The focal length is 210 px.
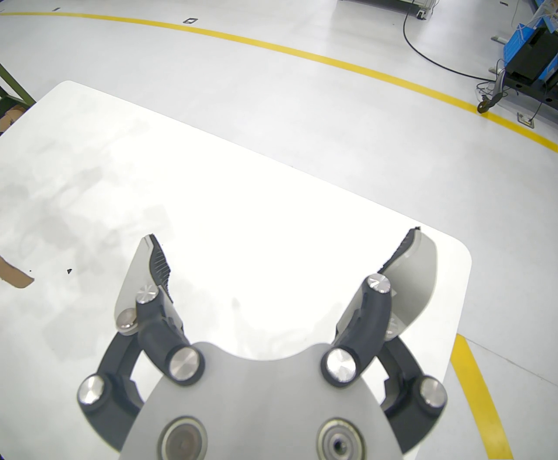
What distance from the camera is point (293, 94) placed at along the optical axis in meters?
1.328

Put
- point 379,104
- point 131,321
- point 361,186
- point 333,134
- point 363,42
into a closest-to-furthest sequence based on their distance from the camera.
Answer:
1. point 131,321
2. point 361,186
3. point 333,134
4. point 379,104
5. point 363,42

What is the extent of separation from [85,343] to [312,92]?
5.133 feet

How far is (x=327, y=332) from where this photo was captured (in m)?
0.259

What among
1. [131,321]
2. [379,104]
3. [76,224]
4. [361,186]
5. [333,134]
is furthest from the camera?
[379,104]

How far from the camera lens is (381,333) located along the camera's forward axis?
63 mm

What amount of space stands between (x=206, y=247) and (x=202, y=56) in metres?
1.739

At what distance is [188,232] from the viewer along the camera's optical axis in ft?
1.056

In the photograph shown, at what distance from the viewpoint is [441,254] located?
289mm

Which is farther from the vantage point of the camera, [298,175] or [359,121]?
[359,121]

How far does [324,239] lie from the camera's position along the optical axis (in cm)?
30.7

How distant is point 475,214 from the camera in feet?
3.194

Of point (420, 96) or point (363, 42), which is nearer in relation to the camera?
point (420, 96)

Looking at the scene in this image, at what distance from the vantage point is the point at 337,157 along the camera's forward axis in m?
1.123

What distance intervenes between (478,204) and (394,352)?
1383mm

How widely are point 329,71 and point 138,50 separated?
144.4cm

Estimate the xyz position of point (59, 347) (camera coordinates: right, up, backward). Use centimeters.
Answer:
(-29.6, -18.1, -26.3)

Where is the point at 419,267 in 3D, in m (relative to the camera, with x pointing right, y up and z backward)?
(0.056, -0.018, -0.075)

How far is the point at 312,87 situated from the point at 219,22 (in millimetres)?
1123

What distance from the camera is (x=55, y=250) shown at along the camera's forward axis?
32.0 centimetres

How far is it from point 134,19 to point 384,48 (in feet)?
7.116

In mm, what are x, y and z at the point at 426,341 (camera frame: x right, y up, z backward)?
(197, -156, -247)

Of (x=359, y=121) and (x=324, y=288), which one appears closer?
(x=324, y=288)
